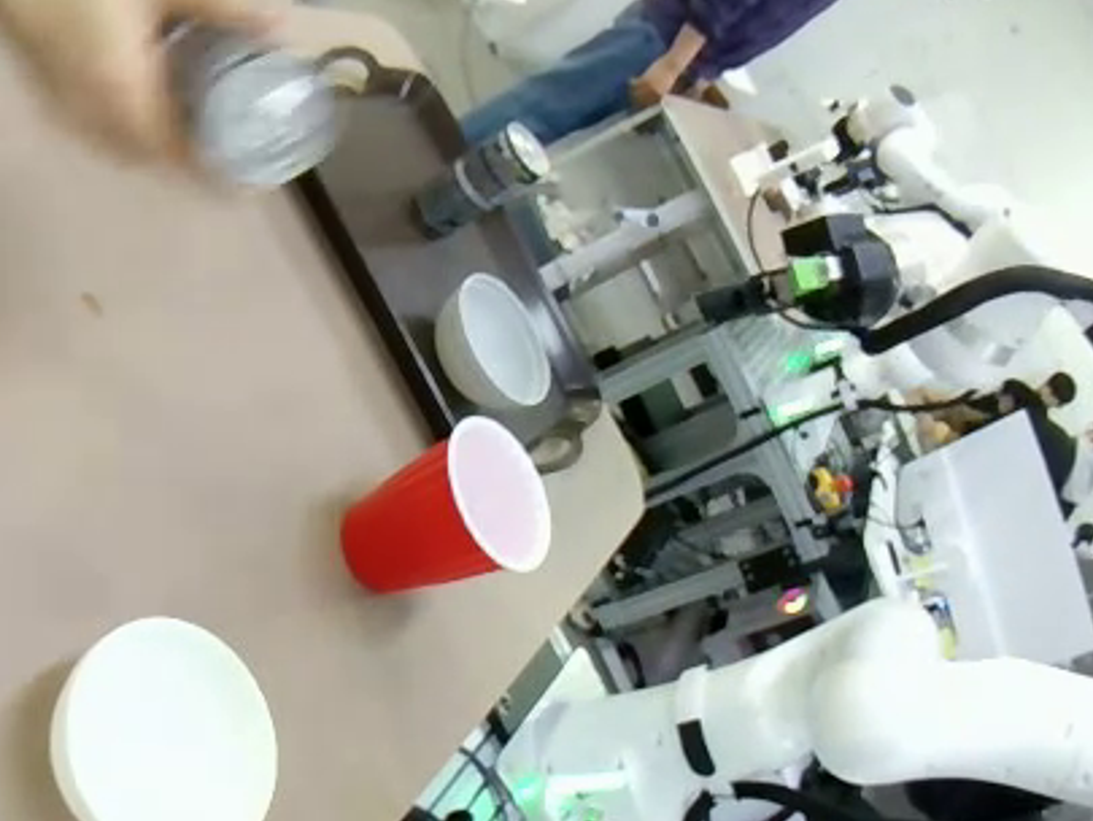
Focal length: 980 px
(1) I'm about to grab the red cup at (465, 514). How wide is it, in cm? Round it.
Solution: 8 cm
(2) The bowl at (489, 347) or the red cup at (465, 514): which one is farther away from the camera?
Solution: the bowl
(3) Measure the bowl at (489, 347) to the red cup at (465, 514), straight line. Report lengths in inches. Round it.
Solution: 10 in
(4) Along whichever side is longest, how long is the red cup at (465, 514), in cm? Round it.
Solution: 13 cm
